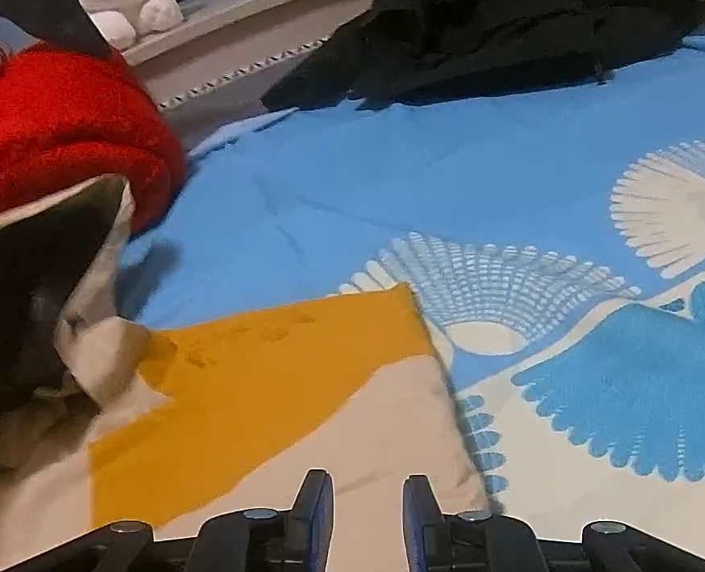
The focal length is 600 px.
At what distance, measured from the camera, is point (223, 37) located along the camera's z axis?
3.519 feet

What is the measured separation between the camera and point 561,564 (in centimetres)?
8.1

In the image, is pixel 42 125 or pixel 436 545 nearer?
pixel 436 545

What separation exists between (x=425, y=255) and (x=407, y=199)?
98 millimetres

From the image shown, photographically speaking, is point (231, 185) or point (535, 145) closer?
point (535, 145)

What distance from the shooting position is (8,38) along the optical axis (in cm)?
78.8

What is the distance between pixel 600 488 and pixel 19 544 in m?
0.363

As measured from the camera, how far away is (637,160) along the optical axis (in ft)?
1.706

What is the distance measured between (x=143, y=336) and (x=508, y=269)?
280 mm

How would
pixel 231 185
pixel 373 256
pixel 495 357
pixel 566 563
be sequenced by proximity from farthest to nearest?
1. pixel 231 185
2. pixel 373 256
3. pixel 495 357
4. pixel 566 563

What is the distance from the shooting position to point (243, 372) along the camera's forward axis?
412 mm

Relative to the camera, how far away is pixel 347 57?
87.0 cm

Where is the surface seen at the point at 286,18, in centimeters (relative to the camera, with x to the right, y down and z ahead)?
(-12.8, -51.9, 108.5)

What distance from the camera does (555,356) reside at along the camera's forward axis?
369mm

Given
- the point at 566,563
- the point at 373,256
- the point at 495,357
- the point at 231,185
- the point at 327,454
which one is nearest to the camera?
the point at 566,563

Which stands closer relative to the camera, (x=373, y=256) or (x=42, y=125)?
(x=373, y=256)

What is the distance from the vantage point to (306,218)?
592 millimetres

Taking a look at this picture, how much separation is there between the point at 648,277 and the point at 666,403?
0.117 metres

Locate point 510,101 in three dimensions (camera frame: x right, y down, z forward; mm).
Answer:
(188, -226, 693)

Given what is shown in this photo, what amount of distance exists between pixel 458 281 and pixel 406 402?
6.26 inches

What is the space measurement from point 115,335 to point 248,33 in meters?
0.843

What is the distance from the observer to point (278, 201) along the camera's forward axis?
2.096ft

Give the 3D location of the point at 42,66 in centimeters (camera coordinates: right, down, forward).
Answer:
(-40.7, -29.7, 68.8)
